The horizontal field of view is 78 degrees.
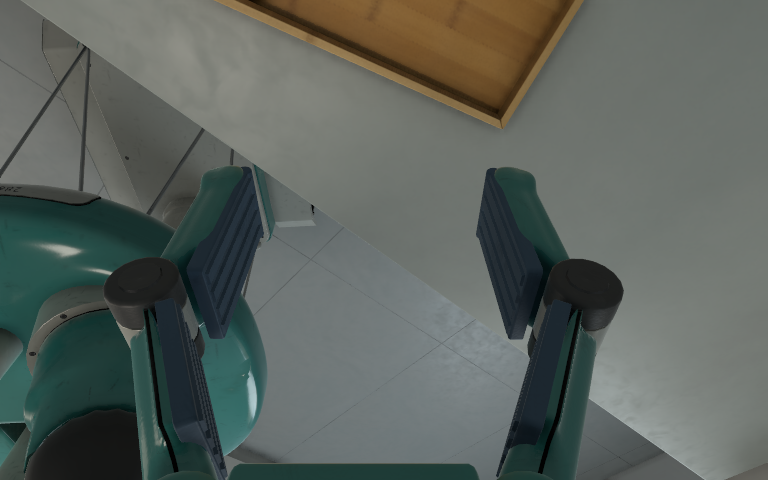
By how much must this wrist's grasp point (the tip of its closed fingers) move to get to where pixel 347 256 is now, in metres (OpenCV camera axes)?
(-0.112, 0.058, 1.376)

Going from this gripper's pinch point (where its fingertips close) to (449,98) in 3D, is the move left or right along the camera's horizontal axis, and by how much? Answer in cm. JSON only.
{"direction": "right", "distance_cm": 5.7}

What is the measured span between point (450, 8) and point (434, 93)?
0.204 ft

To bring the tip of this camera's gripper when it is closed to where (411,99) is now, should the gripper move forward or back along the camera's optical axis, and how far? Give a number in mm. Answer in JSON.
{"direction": "forward", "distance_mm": 265}

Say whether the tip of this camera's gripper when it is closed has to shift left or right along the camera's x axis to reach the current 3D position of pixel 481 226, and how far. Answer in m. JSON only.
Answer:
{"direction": "right", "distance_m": 0.034}

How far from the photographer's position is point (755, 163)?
441 mm

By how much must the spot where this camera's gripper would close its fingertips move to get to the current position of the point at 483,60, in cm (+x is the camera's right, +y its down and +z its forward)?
(8.4, -13.8, 24.3)

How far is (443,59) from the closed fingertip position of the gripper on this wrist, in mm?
283

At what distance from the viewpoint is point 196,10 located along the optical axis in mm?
358

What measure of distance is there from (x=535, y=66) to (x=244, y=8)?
22.3cm

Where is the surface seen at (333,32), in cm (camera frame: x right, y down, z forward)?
(-3.9, -16.0, 36.5)

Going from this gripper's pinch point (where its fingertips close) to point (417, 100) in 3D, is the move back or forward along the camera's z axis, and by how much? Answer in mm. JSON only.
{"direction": "forward", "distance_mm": 265}

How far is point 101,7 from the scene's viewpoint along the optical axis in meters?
0.356

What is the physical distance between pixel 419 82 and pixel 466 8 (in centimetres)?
6.3

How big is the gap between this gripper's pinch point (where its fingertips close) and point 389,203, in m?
0.326

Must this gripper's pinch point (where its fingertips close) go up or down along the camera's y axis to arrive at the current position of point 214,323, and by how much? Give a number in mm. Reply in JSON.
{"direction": "down", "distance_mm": 26}

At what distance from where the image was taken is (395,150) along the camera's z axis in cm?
42.8

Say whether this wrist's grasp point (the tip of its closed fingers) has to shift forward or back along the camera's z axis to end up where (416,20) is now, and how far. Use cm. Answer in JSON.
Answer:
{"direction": "forward", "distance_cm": 22.4}

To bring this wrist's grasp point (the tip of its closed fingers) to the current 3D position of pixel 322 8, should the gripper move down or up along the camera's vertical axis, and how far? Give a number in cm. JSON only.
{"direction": "up", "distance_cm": 16.8}

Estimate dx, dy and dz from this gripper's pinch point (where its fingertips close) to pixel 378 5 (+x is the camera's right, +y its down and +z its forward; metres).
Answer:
(0.000, -0.170, 0.218)
